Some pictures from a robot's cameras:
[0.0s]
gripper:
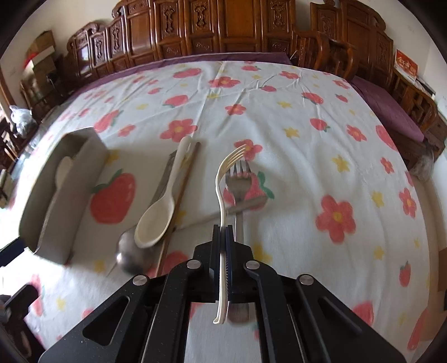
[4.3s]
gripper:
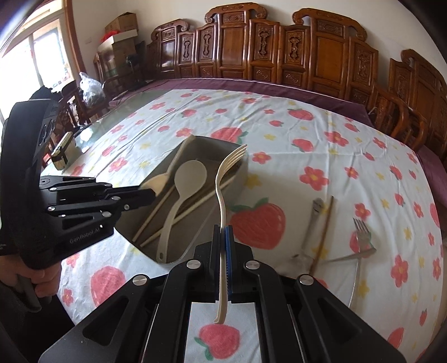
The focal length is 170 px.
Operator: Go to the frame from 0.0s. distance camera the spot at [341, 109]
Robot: 10.5 inches
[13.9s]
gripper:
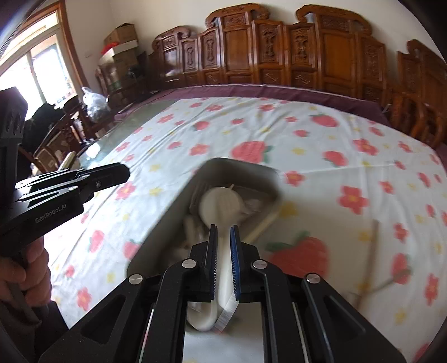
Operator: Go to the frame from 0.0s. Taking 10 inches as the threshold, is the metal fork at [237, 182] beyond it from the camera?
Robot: Nope
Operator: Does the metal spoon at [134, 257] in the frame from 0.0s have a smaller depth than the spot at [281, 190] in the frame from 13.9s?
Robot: Yep
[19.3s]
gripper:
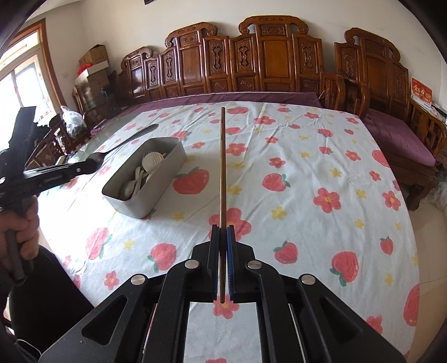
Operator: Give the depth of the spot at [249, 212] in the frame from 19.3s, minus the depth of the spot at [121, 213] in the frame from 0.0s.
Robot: 4.1 inches
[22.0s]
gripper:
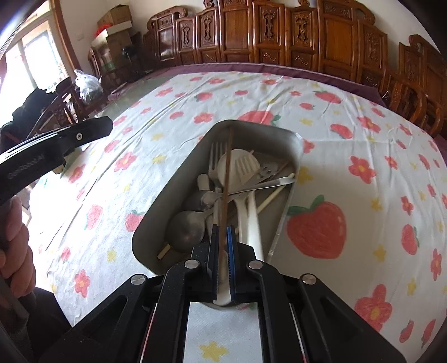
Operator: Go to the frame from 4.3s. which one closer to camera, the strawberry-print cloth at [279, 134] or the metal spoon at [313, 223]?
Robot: The metal spoon
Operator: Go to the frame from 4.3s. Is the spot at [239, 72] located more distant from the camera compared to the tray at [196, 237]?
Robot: Yep
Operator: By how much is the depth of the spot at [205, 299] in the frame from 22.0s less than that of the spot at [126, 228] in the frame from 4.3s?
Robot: 6.0 inches
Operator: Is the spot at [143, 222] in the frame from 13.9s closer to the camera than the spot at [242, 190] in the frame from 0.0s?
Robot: Nope
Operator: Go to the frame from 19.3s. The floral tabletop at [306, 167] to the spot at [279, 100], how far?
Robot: 31.4 inches
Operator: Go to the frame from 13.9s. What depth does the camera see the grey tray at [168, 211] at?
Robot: 8.0 inches
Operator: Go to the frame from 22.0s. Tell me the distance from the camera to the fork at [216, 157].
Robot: 9.2 inches
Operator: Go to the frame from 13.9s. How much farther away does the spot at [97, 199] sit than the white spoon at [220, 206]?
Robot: 4.2 inches
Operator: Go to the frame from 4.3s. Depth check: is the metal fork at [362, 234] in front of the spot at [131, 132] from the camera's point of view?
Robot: Yep
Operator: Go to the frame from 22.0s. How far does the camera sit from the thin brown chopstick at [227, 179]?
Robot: 7.8 inches
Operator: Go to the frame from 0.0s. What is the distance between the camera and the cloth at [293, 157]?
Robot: 8.0 inches
